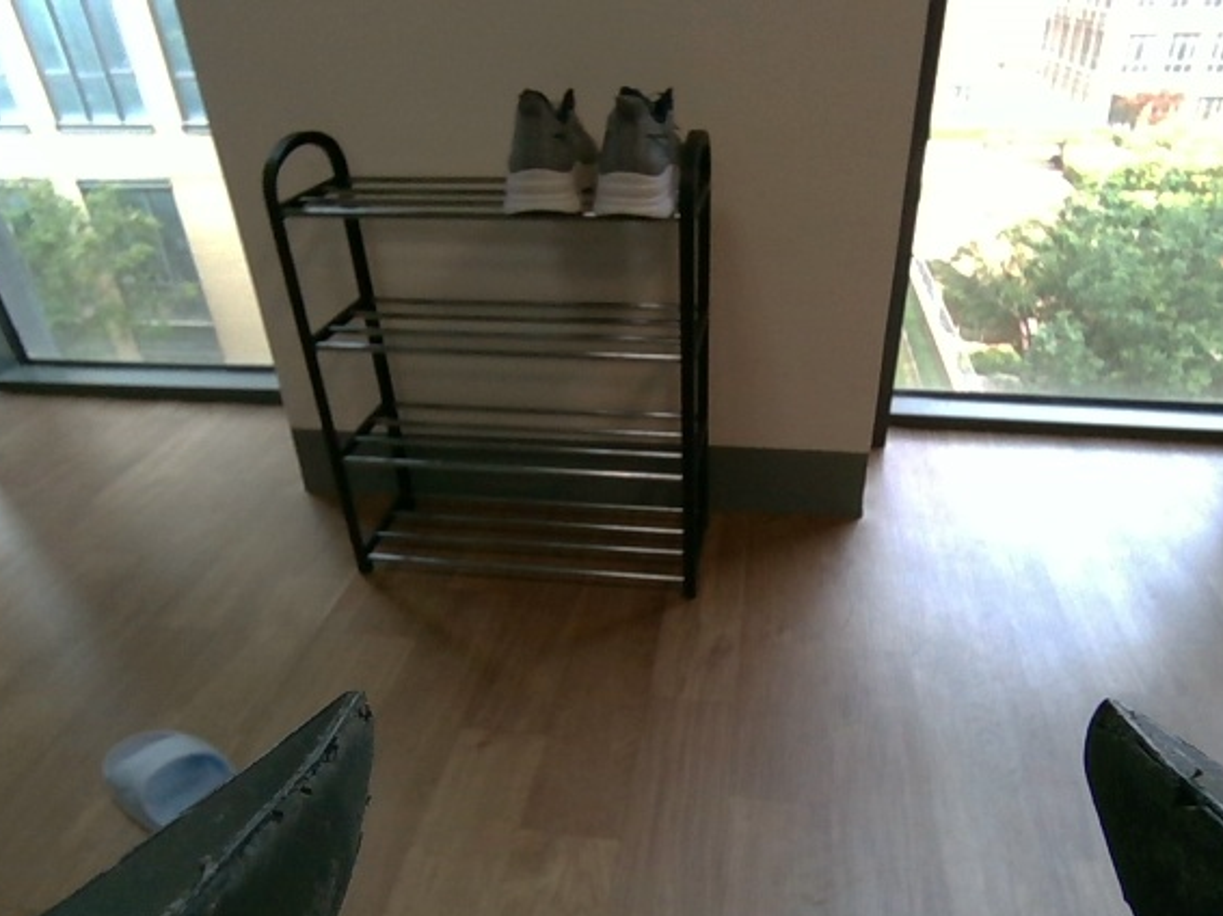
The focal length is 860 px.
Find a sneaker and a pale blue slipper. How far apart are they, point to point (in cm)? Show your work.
Sneaker: pixel (552, 178), depth ≈ 92.9 cm
Pale blue slipper: pixel (156, 772), depth ≈ 95.0 cm
Offset in the image plane ≈ 78.9 cm
Depth offset = 95.0 − 92.9 = 2.1 cm
Total distance = √(offset in the image plane² + depth offset²) = √(78.9² + 2.1²) = 78.9 cm
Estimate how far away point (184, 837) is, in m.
0.075
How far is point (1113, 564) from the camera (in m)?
1.186
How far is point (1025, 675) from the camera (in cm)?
101.3
